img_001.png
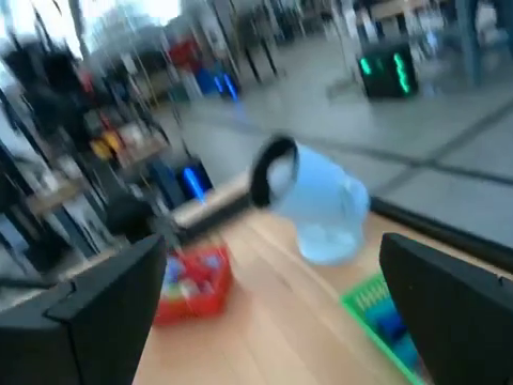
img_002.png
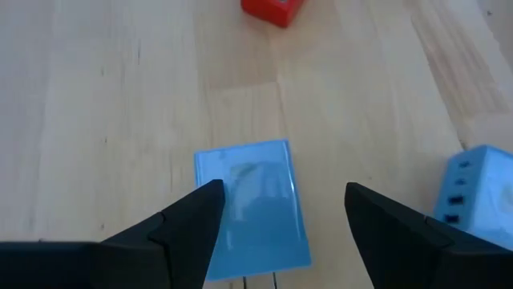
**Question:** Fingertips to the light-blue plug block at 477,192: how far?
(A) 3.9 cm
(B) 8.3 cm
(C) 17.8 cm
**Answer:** B

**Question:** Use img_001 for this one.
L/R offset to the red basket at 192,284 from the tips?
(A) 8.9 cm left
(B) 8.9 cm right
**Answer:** A

